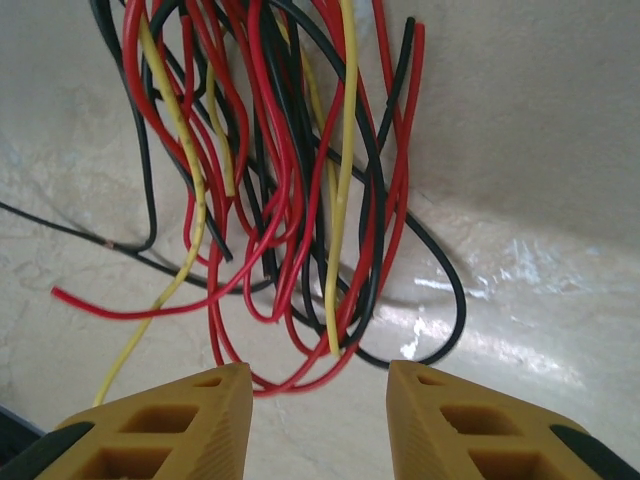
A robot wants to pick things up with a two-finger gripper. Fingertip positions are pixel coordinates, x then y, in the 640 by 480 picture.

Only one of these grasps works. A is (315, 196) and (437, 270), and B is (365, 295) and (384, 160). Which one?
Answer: A

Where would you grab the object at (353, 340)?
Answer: [[315, 262], [412, 310]]

